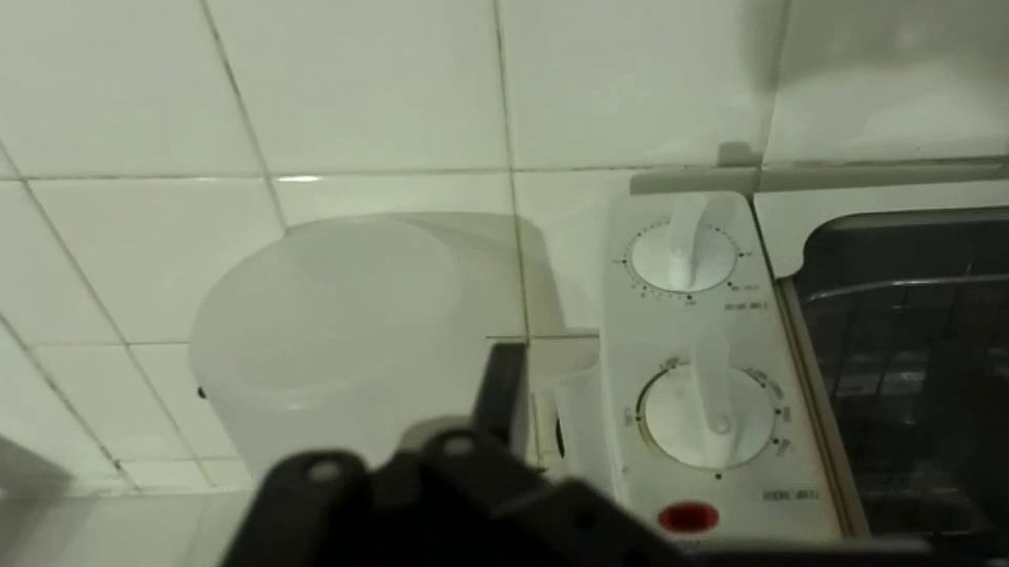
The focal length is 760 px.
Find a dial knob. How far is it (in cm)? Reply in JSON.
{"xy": [706, 408], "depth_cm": 22.6}
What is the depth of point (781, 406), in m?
0.241
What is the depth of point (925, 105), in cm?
32.8
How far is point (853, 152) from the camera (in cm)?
34.5
